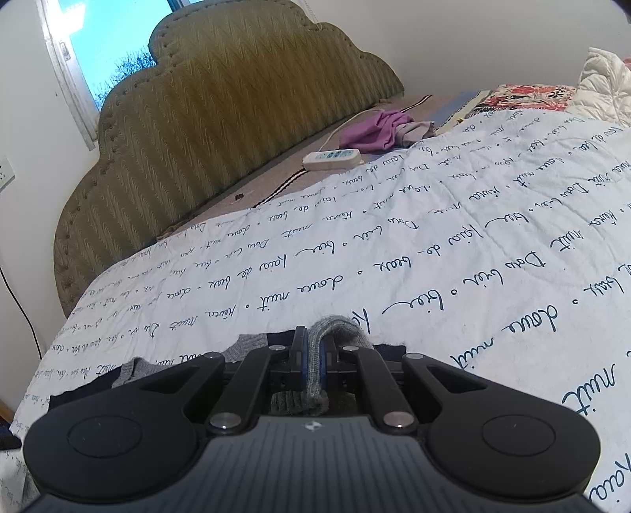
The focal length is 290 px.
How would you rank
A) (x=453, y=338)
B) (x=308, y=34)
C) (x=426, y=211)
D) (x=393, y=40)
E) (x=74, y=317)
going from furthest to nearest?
(x=393, y=40) → (x=308, y=34) → (x=74, y=317) → (x=426, y=211) → (x=453, y=338)

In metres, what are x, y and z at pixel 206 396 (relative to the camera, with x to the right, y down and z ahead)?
(-0.028, 0.036, 0.070)

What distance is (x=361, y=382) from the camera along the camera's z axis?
0.08m

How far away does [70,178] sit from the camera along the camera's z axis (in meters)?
0.66

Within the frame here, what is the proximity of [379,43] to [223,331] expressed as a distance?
6.444 ft

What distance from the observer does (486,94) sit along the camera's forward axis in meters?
0.98

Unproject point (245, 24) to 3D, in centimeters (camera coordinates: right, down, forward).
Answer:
(-27.3, -98.0, 88.5)

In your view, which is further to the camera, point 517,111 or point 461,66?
point 461,66

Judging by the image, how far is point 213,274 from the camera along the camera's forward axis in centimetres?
40.3

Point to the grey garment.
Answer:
[315,367]

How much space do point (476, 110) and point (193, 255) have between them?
2.764 ft

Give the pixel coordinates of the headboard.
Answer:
(221, 118)

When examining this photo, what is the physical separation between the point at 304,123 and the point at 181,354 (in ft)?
3.75

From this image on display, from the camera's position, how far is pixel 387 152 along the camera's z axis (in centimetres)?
71.0

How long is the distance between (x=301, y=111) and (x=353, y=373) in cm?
127.5

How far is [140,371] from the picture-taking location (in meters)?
0.28

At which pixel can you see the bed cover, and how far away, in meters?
(394, 252), 0.289 meters

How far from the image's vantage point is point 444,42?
124.1 centimetres

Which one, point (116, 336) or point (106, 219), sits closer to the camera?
point (116, 336)

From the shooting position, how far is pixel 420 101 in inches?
46.68
